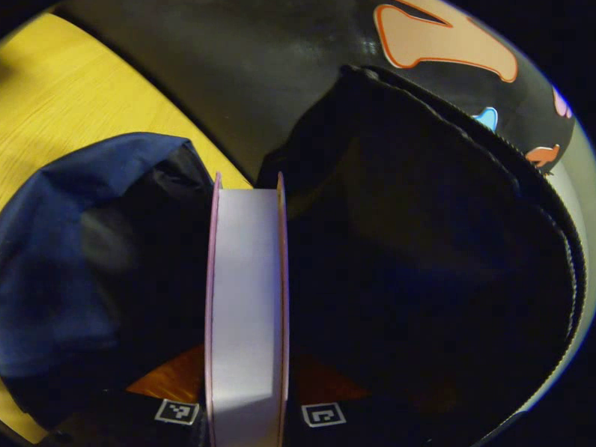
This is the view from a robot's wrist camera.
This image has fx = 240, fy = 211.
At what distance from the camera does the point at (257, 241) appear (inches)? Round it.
4 in
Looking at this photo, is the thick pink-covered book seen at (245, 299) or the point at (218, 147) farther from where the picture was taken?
The point at (218, 147)
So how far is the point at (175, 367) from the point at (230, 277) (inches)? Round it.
2 in
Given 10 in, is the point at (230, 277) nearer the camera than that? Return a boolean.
True
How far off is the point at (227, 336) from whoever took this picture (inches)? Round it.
4 in
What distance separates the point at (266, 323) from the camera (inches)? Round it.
4 in
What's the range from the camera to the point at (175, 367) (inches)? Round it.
3 in
